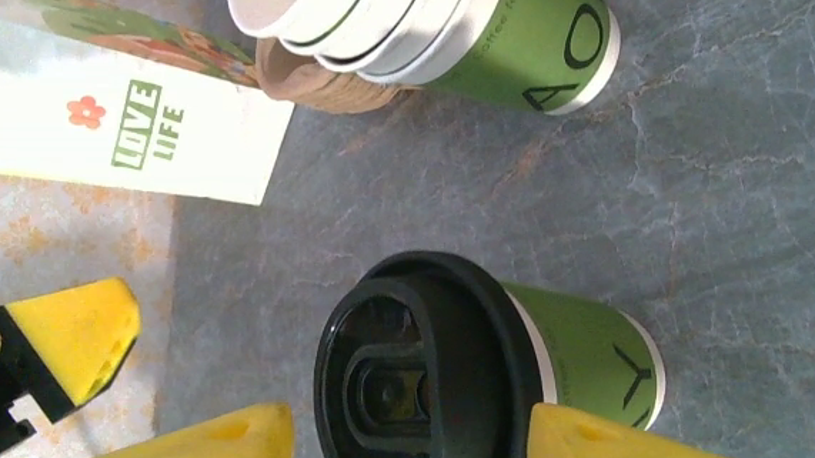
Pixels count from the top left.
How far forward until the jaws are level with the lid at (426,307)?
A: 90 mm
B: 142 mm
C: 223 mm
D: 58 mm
D

